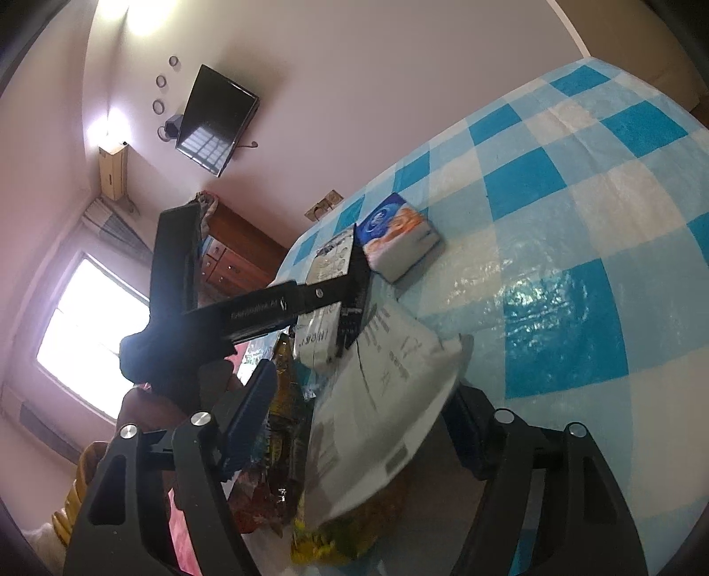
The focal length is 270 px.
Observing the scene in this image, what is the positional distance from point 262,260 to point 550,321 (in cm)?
218.5

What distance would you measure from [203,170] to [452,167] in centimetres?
205.8

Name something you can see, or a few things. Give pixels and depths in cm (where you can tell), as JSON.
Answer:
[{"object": "red wrapper", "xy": [253, 509]}, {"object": "yellow-green snack wrapper", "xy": [337, 536]}, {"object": "carton", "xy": [330, 257], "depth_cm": 26.2}, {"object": "white printed mailer bag", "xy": [380, 398]}]

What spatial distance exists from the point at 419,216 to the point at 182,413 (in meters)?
0.21

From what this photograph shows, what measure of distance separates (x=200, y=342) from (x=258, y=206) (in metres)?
2.00

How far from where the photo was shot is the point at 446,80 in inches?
34.35

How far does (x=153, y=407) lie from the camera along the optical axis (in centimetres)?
13.0

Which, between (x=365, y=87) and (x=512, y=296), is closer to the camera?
(x=512, y=296)

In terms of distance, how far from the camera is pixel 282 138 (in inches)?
53.28

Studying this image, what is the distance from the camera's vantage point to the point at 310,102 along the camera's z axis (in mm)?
1127

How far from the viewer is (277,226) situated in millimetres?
2051

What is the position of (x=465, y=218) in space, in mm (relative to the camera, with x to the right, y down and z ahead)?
(78, -54, 182)

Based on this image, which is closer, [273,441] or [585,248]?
[585,248]

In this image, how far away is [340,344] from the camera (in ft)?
0.64

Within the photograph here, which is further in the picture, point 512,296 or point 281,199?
point 281,199

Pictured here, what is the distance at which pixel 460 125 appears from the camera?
0.861 ft

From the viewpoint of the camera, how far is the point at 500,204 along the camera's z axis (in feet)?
0.52

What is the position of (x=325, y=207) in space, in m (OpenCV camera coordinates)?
(-0.207, -0.578, 1.765)
